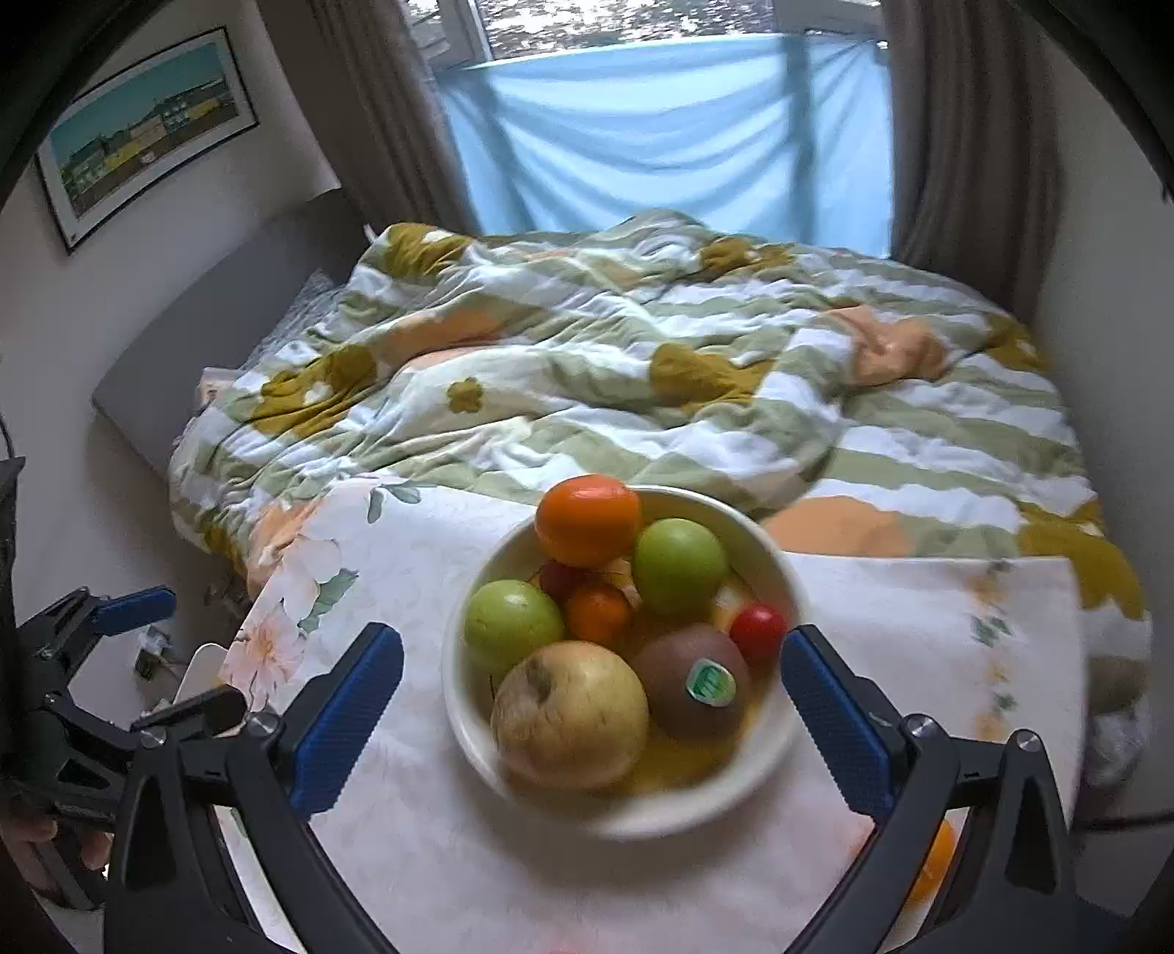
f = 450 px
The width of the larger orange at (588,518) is 2.2 inches.
